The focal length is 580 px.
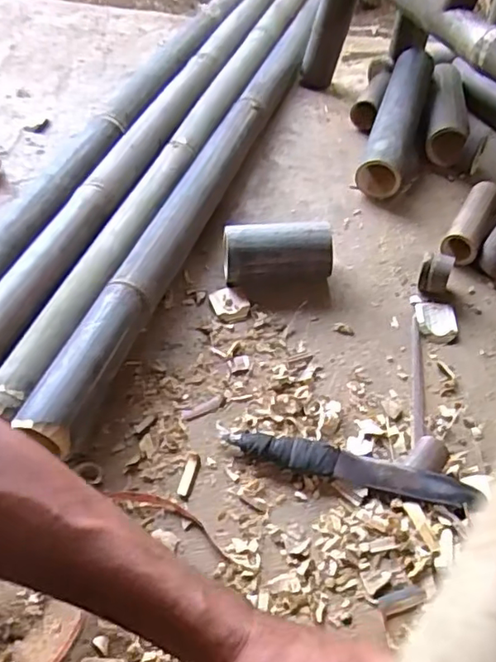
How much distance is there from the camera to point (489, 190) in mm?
847

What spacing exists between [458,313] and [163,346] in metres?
0.394

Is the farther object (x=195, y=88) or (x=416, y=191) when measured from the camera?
(x=195, y=88)

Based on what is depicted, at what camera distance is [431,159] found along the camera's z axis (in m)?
0.965

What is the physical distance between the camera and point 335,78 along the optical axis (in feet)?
3.842

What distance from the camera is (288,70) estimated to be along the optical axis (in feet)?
3.571

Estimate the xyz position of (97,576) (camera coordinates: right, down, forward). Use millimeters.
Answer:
(-82, 134, 316)

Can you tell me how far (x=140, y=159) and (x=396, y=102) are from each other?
0.429 metres

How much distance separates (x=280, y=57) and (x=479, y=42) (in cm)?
43.7

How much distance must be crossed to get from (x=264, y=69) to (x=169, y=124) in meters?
0.271

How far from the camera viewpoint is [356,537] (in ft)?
1.888

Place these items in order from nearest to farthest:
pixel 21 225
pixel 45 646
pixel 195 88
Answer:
pixel 45 646 < pixel 21 225 < pixel 195 88

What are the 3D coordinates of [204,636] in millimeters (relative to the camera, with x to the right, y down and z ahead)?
(-23, 165, 314)

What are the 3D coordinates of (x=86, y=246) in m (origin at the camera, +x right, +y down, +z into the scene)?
(-0.206, -0.108, 0.736)

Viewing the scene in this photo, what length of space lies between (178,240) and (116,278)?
0.105 metres

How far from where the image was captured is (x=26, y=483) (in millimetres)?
321

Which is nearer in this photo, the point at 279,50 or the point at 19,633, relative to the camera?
the point at 19,633

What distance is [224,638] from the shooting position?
0.313 m

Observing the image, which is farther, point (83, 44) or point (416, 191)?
point (83, 44)

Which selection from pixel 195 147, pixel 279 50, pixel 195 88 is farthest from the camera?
pixel 279 50

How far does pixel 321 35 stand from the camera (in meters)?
1.056

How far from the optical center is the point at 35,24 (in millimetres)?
1244

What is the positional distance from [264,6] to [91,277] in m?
0.925
